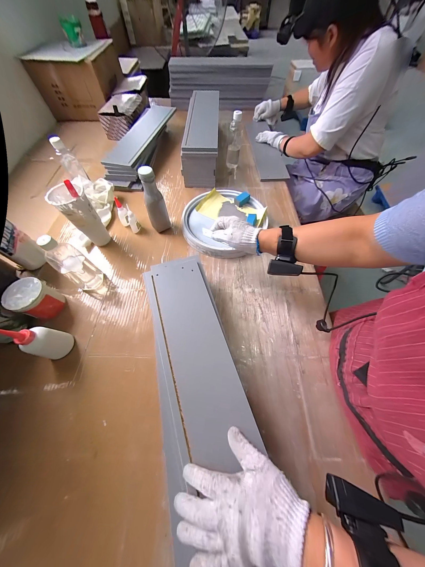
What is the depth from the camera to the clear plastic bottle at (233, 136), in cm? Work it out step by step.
Edge pixels: (237, 110), (232, 170)
Actual span across the line of sight ~ 25.4 cm
Span in pixels = sqrt((237 - 232)**2 + (170 - 110)**2) = 60 px
Focal length ~ 180 px
Distance from the camera = focal length * actual span / span in pixels = 180 * 25.4 / 60 = 76.2 cm
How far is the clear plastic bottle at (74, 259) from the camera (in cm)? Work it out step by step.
Edge pixels: (37, 238), (101, 286)
Actual span across the line of sight ~ 20.4 cm
Span in pixels = sqrt((101 - 37)**2 + (286 - 238)**2) = 80 px
Distance from the camera = focal length * actual span / span in pixels = 180 * 20.4 / 80 = 45.9 cm
